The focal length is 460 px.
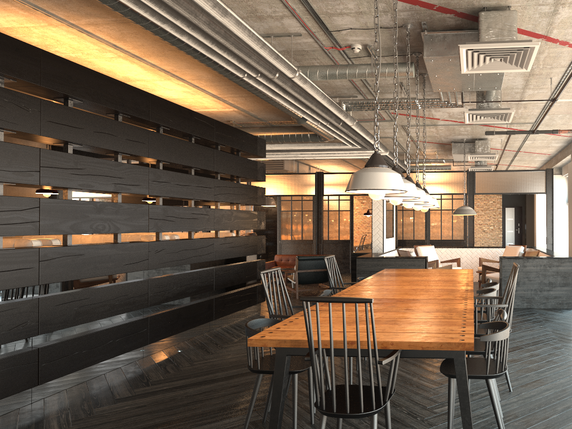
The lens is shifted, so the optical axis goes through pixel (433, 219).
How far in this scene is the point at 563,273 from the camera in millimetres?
7469

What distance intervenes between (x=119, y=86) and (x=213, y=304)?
9.35 ft

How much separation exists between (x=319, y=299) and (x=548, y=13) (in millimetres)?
3029

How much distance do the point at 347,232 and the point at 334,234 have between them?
0.36 m

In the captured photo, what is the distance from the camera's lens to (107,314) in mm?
4259

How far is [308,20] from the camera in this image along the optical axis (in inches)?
155

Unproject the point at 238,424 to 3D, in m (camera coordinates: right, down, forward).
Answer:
(-1.33, 1.41, 3.18)

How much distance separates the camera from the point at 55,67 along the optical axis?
12.2 ft

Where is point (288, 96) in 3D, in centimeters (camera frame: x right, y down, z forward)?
(-154, -130, 494)

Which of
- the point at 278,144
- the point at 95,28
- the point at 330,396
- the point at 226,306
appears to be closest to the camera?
the point at 330,396

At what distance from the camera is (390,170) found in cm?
262

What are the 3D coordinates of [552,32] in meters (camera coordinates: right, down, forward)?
(1.07, -1.69, 4.20)

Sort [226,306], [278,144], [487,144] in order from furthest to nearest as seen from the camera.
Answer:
[487,144]
[278,144]
[226,306]

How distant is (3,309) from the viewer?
3.31m

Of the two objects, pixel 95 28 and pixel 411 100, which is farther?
pixel 411 100

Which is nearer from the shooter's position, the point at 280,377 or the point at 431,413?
the point at 280,377

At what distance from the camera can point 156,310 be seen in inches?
197

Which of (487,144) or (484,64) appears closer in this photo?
(484,64)

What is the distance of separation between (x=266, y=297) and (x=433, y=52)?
2509mm

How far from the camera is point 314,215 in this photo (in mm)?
13197

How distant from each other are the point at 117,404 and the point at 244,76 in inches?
114

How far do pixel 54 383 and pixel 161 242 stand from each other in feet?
5.40

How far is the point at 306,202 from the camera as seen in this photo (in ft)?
43.5
